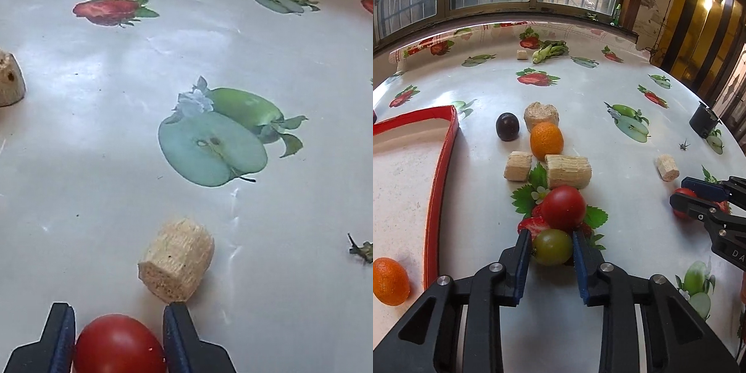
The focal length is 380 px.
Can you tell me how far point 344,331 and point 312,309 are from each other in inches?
0.73

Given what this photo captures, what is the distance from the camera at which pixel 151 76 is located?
0.24 meters

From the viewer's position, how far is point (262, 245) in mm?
170

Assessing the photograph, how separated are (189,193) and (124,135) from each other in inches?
2.00

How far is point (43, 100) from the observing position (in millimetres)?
214

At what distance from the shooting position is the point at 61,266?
5.83 inches

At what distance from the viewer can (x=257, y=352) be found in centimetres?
13.7

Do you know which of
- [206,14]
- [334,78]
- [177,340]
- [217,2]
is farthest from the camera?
[217,2]

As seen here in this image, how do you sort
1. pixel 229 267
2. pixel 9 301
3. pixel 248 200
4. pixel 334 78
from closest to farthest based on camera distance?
pixel 9 301 → pixel 229 267 → pixel 248 200 → pixel 334 78

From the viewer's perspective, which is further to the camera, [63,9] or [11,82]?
[63,9]

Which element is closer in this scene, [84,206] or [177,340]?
[177,340]

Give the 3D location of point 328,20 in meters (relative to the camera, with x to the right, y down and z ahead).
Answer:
(0.161, -0.180, 0.367)

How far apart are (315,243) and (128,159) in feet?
0.34

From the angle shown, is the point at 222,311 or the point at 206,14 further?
the point at 206,14

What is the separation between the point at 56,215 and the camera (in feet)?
0.54

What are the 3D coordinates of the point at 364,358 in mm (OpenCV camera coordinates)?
(81, 71, 141)

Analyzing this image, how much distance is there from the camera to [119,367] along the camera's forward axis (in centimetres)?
10.1

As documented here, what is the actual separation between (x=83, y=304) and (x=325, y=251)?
11.4cm

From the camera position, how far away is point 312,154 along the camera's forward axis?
0.22 meters

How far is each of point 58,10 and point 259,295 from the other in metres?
0.29

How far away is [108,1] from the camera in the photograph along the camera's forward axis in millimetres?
318

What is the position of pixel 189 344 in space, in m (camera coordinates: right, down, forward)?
(0.002, 0.042, 0.097)

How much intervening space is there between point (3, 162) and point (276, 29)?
26.5cm
